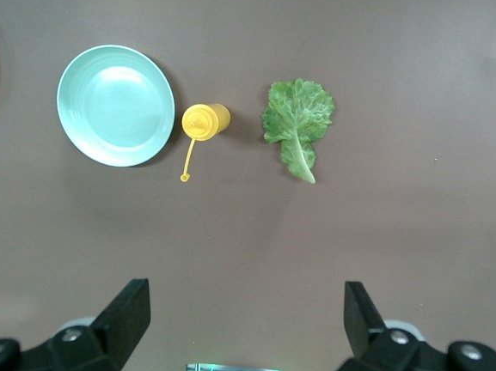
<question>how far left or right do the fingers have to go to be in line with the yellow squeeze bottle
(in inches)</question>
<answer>left 3</answer>
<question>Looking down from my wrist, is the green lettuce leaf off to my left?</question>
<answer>No</answer>
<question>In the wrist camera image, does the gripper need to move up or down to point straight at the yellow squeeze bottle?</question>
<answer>up</answer>
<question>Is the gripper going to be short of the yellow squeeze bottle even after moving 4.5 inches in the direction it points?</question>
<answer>Yes</answer>
